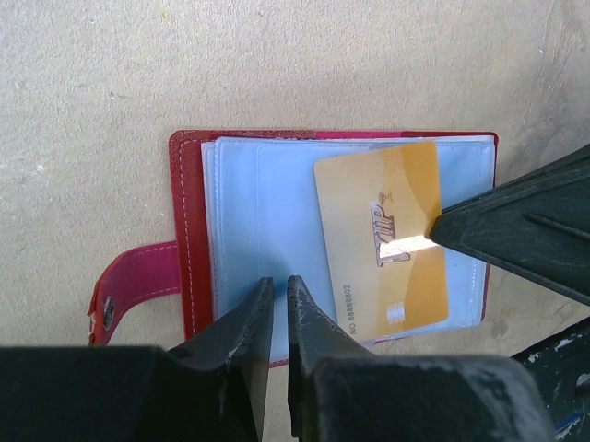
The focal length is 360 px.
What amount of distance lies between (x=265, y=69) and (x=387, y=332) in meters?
0.13

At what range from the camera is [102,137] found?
0.12 m

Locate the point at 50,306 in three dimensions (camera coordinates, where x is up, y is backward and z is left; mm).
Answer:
(-30, -128, 90)

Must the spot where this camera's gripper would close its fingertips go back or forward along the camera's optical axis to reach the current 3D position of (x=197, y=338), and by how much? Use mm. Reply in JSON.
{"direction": "back", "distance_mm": 65}

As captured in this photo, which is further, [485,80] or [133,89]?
[485,80]

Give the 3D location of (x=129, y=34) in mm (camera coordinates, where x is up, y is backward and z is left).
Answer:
(66, -123, 59)

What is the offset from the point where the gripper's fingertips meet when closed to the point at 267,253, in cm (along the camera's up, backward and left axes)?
(1.3, 0.1, 0.5)

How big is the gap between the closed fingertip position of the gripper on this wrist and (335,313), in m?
0.03

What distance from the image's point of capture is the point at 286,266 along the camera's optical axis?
0.15m

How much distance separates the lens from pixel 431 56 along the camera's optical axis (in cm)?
16.7

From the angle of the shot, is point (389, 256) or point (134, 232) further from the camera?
point (389, 256)

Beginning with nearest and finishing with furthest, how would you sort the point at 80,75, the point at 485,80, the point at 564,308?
the point at 80,75, the point at 485,80, the point at 564,308

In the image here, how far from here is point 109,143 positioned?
0.414ft

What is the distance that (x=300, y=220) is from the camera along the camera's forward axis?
148mm

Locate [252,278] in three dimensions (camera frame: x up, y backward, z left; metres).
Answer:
(-0.022, -0.147, 0.019)

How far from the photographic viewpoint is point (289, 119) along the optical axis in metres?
0.15

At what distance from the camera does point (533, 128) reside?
197 millimetres

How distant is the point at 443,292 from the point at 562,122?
0.13 metres

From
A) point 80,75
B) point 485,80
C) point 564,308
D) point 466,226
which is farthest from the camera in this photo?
point 564,308

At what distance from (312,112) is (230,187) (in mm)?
48

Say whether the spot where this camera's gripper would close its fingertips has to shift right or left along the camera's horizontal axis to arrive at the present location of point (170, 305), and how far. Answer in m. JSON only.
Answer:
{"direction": "left", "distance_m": 0.044}

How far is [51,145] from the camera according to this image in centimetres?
12.0

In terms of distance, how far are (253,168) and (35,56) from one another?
7.9 cm

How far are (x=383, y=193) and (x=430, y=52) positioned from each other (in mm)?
73

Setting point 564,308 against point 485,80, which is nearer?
point 485,80

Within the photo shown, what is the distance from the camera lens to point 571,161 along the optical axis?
0.469ft

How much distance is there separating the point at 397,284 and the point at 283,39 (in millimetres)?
115
